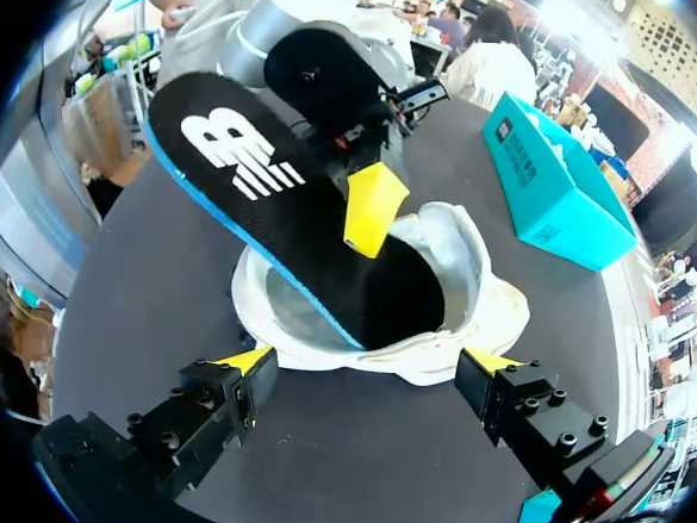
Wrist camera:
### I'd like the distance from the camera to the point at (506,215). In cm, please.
37.0 cm

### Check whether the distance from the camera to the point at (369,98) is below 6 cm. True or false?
false

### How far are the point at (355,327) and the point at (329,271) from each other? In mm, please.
30 mm

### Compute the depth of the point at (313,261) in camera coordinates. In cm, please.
10.4 cm

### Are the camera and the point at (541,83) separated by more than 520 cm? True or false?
false

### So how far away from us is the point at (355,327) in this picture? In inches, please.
4.6 in

